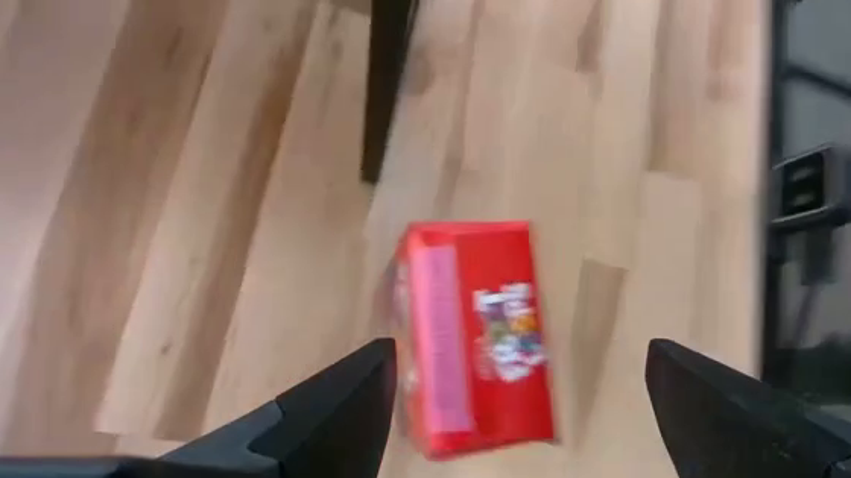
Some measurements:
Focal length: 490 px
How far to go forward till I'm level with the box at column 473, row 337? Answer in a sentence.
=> The forward distance from the fingertips along the gripper's pointing direction to the box at column 473, row 337 is 4.1 cm.
